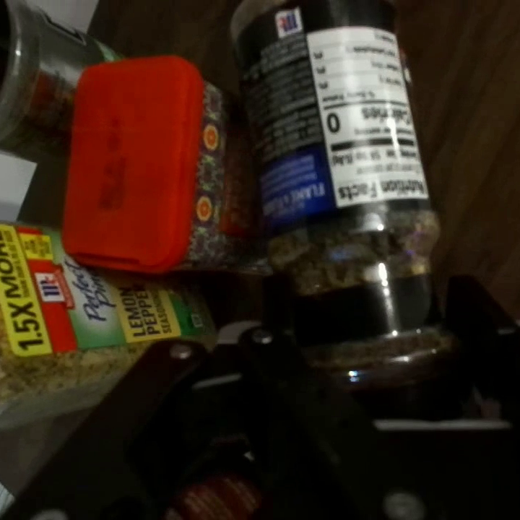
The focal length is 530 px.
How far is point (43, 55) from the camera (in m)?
0.174
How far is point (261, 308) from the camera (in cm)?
23.0
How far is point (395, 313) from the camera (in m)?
0.135
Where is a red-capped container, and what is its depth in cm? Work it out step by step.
Position in the image: (162, 211)
Edge pixels: (157, 57), (164, 272)
Apparent size = √((164 - 157)² + (272 - 57)²) = 215 px
Physical size ≈ 6.4 cm
Distance = focal length × physical size / apparent size = 530 × 6.4 / 215 = 15.8 cm
